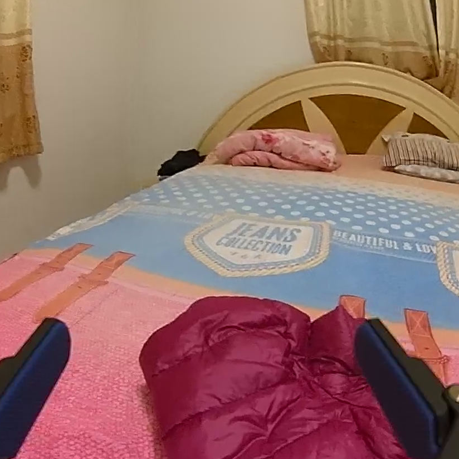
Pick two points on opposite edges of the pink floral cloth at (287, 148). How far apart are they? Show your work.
Actual size ~ 53.8 cm
Edges: (217, 146), (337, 151)
Size in the image = sqrt((337 - 217)**2 + (151 - 146)**2) = 120 px
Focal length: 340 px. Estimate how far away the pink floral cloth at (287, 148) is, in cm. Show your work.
Depth = focal length * actual size / size in the image = 340 * 53.8 / 120 = 152.4 cm
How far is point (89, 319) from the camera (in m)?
0.484
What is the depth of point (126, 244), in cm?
75.5
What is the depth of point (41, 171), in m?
1.573
